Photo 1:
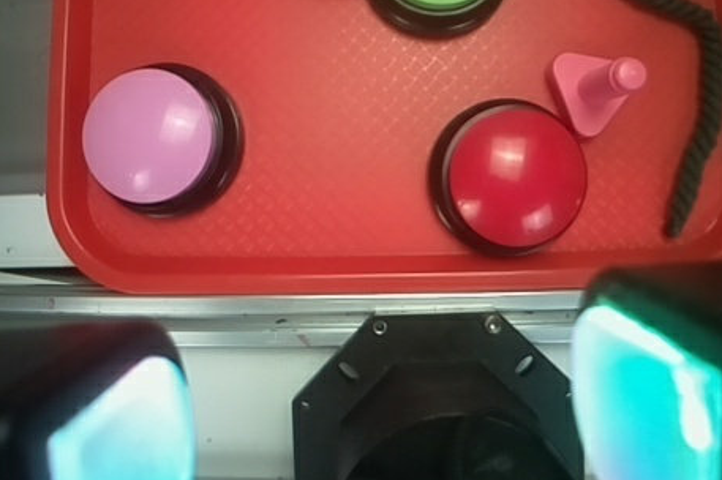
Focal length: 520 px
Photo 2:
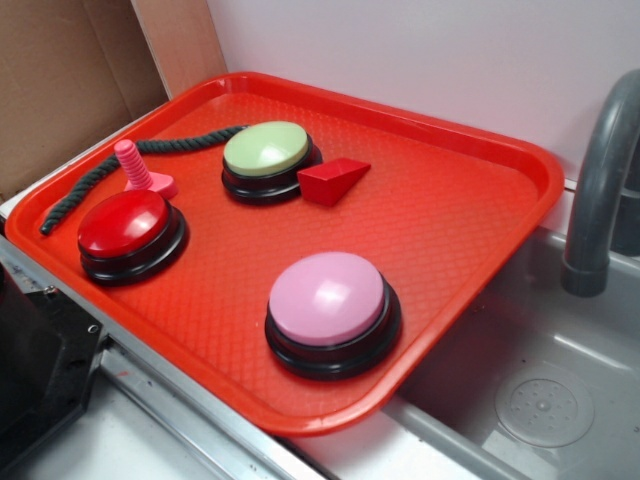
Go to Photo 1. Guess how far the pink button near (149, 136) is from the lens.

266 mm

